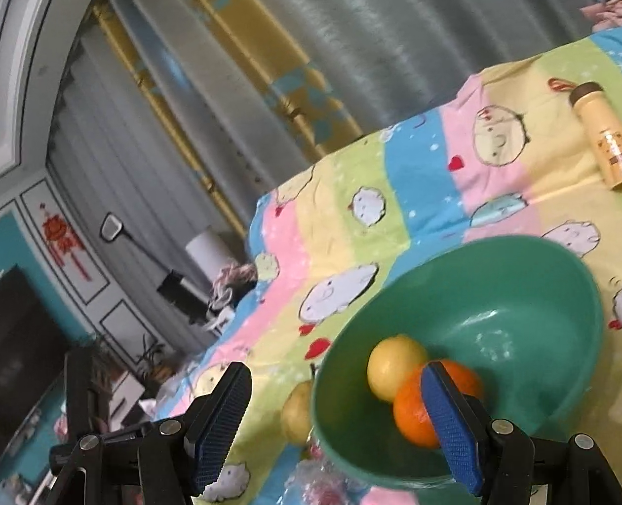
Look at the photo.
**Question:** How far is the surface at column 191, row 163 from where the picture was taken?
[A] 126.3 centimeters
[B] 222.3 centimeters
**Answer:** A

**Question:** How far is the surface at column 174, row 381 from where the picture was taken?
[A] 228.3 centimeters
[B] 106.5 centimeters
[C] 49.7 centimeters
**Answer:** B

**Question:** How far is the surface at column 325, row 203 from where the picture was taken?
[A] 62.8 centimeters
[B] 32.8 centimeters
**Answer:** A

**Question:** How far is the surface at column 360, row 26 from where the picture was taken?
[A] 319.2 centimeters
[B] 152.8 centimeters
[C] 666.7 centimeters
[D] 73.1 centimeters
**Answer:** D

**Question:** How far is the surface at column 276, row 490 from where the picture was taken?
[A] 21.8 centimeters
[B] 128.5 centimeters
[C] 71.2 centimeters
[D] 39.4 centimeters
**Answer:** A

